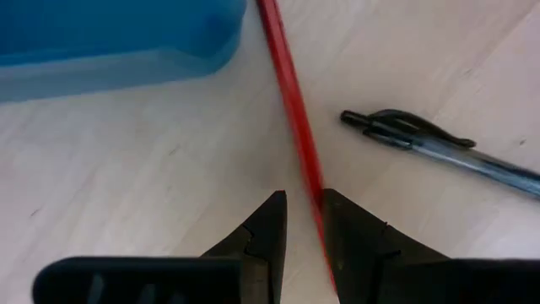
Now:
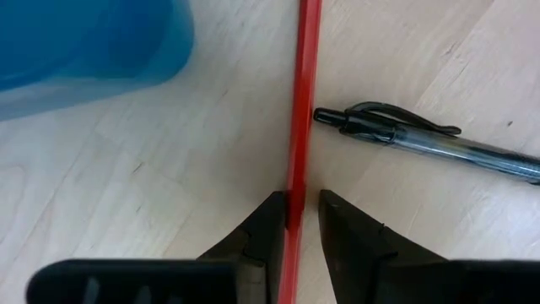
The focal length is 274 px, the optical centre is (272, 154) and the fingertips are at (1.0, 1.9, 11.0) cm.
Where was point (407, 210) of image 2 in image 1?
[419, 213]
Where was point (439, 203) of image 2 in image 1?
[450, 208]
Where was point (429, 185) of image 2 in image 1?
[443, 191]
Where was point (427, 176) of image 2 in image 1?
[442, 184]
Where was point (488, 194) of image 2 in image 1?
[500, 207]
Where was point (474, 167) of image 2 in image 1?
[487, 179]
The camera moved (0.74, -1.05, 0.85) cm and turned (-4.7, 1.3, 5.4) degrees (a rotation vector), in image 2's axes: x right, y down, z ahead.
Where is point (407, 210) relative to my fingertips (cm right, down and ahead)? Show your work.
Match in image 1: (419, 213)
Lens distortion: small
With the camera's turn undone = (419, 213) rotated by (4.7, -1.3, -5.4) degrees = (413, 176)
Shift in y = 176 - 210 = -34 px
Pixels from centre = 176 - 154 = 22 px
Depth = (focal length * move down - pixels from centre * move ahead) / shift = (274 * (-1.05) - 22 * 0.85) / (-34) = (-287.7 - 18.7) / (-34) = -306.4 / (-34) = 9.0 cm
Right of the camera = (x - centre x) * depth / focal length = (407 - 272) * 9.0 / 274 = 4.4 cm
Down from the camera = (y - centre y) * depth / focal length = (210 - 154) * 9.0 / 274 = 1.8 cm
From the fingertips = (right, down, depth) - fingertips = (4.4, 1.8, 9.0) - (1.0, 1.9, 11.0) = (3.4, -0.1, -2.0) cm
Between the fingers? maybe
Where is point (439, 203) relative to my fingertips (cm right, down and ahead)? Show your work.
Match in image 1: (450, 208)
Lens distortion: small
With the camera's turn undone = (450, 208) rotated by (4.7, -1.3, -5.4) degrees = (443, 168)
Shift in y = 168 - 203 = -35 px
Pixels from centre = 168 - 154 = 14 px
Depth = (focal length * move down - pixels from centre * move ahead) / shift = (274 * (-1.05) - 14 * 0.85) / (-35) = (-287.7 - 11.9) / (-35) = -299.6 / (-35) = 8.6 cm
Right of the camera = (x - centre x) * depth / focal length = (439 - 272) * 8.6 / 274 = 5.2 cm
Down from the camera = (y - centre y) * depth / focal length = (203 - 154) * 8.6 / 274 = 1.5 cm
From the fingertips = (right, down, depth) - fingertips = (5.2, 1.5, 8.6) - (1.0, 1.9, 11.0) = (4.2, -0.4, -2.4) cm
Between the fingers? maybe
